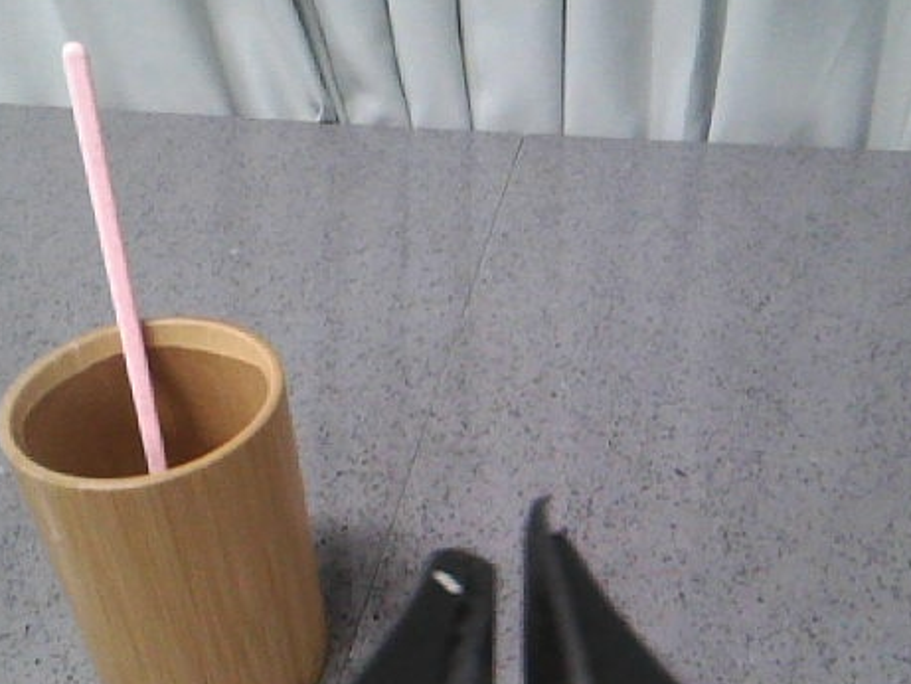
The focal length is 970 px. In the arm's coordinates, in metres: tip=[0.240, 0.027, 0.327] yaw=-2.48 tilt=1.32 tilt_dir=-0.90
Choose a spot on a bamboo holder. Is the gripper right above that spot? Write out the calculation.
Bamboo holder: pixel (166, 532)
Where the gripper would land: (510, 618)
Gap right in the picture ≈ -0.099 m
Gap up in the picture ≈ 0.119 m
Picture right, in the arm's axes = (cos(yaw), sin(yaw)) = (cos(-2.48), sin(-2.48)) = (-0.789, -0.614)
Picture up, in the arm's axes = (-sin(yaw), cos(yaw)) = (0.614, -0.789)
Move = gap right × picture right + gap up × picture up = -0.099 × (-0.789, -0.614) + 0.119 × (0.614, -0.789) = (0.151, -0.033) m
Target = tip + move = (0.240, 0.027) + (0.151, -0.033) = (0.391, -0.006) m
Distance to move = √(0.151² + (-0.033)²) = 0.155 m
Lined up (within 0.02 m)? 0.155 ≥ 0.02, so no
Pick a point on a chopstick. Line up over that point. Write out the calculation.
Chopstick: pixel (113, 256)
Where the gripper would land: (510, 618)
Gap right in the picture ≈ -0.124 m
Gap up in the picture ≈ 0.194 m
Picture right, in the arm's axes = (cos(yaw), sin(yaw)) = (cos(-2.48), sin(-2.48)) = (-0.789, -0.614)
Picture up, in the arm's axes = (-sin(yaw), cos(yaw)) = (0.614, -0.789)
Move = gap right × picture right + gap up × picture up = -0.124 × (-0.789, -0.614) + 0.194 × (0.614, -0.789) = (0.217, -0.077) m
Target = tip + move = (0.240, 0.027) + (0.217, -0.077) = (0.457, -0.050) m
Distance to move = √(0.217² + (-0.077)²) = 0.230 m
Lined up to begin with (within 0.02 m)? 0.230 ≥ 0.02, so no
